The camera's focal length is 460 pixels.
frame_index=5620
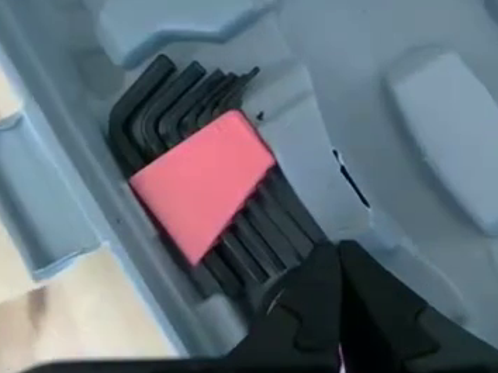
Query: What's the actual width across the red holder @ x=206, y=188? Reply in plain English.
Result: Close to 2.3cm.
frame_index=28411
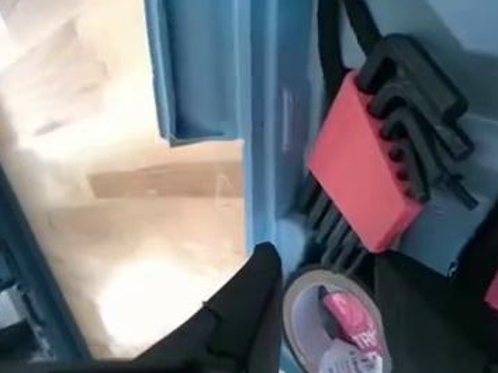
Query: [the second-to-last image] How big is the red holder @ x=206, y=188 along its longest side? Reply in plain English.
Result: 3.4cm, roughly.
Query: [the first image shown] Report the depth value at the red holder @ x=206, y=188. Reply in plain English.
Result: Approximately 11.7cm.
